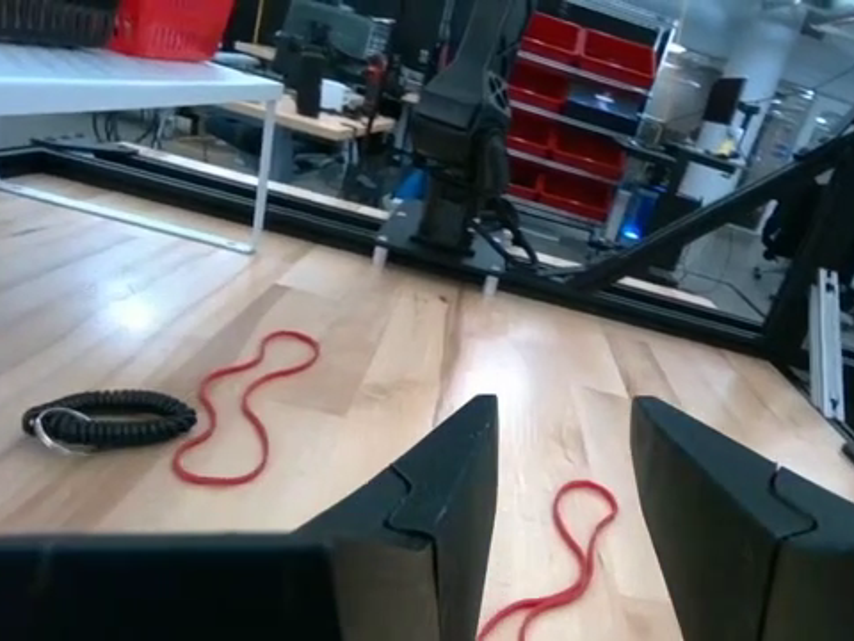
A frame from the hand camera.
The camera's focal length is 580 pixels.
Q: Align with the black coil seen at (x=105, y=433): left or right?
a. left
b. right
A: a
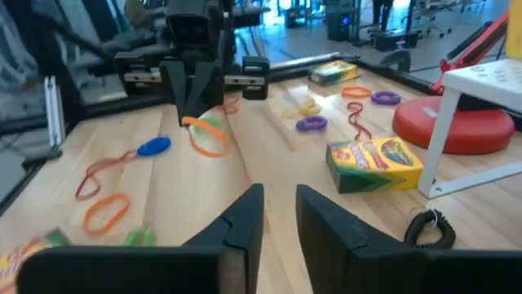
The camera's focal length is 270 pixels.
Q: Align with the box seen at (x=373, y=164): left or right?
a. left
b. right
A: b
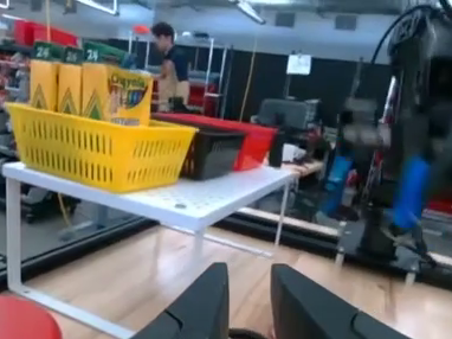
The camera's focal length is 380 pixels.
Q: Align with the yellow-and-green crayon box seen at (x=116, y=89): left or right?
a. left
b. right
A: a
